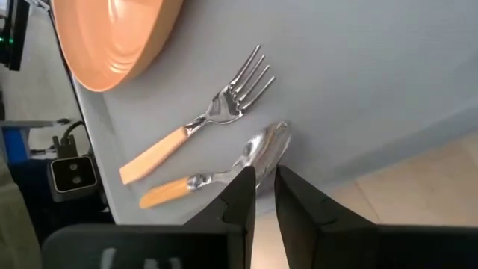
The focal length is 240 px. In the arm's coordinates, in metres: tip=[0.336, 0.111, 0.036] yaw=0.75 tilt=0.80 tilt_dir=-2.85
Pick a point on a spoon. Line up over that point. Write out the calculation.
Spoon: pixel (266, 146)
Going straight down, the gripper lands at: (306, 167)
Offset right in the picture ≈ -0.017 m
Offset up in the picture ≈ 0.011 m
Picture right, in the arm's axes = (cos(yaw), sin(yaw)) = (cos(0.75), sin(0.75)) = (0.732, 0.682)
Picture up, in the arm's axes = (-sin(yaw), cos(yaw)) = (-0.682, 0.732)
Move = offset right × picture right + offset up × picture up = -0.017 × (0.732, 0.682) + 0.011 × (-0.682, 0.732) = (-0.020, -0.004) m
Goal = tip + move = (0.336, 0.111) + (-0.020, -0.004) = (0.316, 0.107) m
Distance to move = √((-0.020)² + (-0.004)²) = 0.02040 m
Already lined up (within 0.02 m)? 0.02040 ≥ 0.02, so no
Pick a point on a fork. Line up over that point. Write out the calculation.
Fork: pixel (233, 101)
Going straight down, the gripper lands at: (306, 167)
Offset right in the picture ≈ -0.052 m
Offset up in the picture ≈ 0.041 m
Picture right, in the arm's axes = (cos(yaw), sin(yaw)) = (cos(0.75), sin(0.75)) = (0.732, 0.682)
Picture up, in the arm's axes = (-sin(yaw), cos(yaw)) = (-0.682, 0.732)
Move = offset right × picture right + offset up × picture up = -0.052 × (0.732, 0.682) + 0.041 × (-0.682, 0.732) = (-0.066, -0.005) m
Goal = tip + move = (0.336, 0.111) + (-0.066, -0.005) = (0.270, 0.106) m
Distance to move = √((-0.066)² + (-0.005)²) = 0.066 m
Already lined up (within 0.02 m)? 0.066 ≥ 0.02, so no
